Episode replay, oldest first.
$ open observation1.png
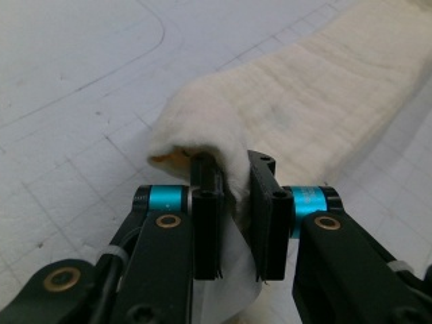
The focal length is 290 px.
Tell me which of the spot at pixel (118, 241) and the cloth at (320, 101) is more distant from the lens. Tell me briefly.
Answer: Probably the cloth at (320, 101).
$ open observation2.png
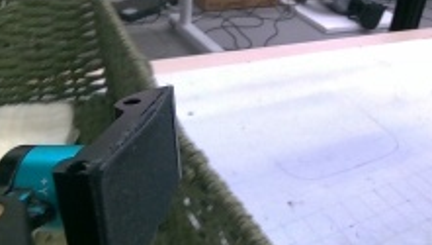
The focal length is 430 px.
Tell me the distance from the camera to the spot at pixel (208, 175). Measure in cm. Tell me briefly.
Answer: Somewhere near 19.2 cm.
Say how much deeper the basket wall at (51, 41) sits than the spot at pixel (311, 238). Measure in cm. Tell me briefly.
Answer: 8.1 cm more distance.
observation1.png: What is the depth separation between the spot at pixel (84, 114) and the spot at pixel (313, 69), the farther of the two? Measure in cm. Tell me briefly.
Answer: Approximately 2.3 cm.
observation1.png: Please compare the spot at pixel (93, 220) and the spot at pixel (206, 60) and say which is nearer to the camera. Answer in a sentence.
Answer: The spot at pixel (93, 220) sits closer.
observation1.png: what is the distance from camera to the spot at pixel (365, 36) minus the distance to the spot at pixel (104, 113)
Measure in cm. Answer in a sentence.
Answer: I'd say 4.8 cm.
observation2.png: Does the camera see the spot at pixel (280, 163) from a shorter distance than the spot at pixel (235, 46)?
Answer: Yep
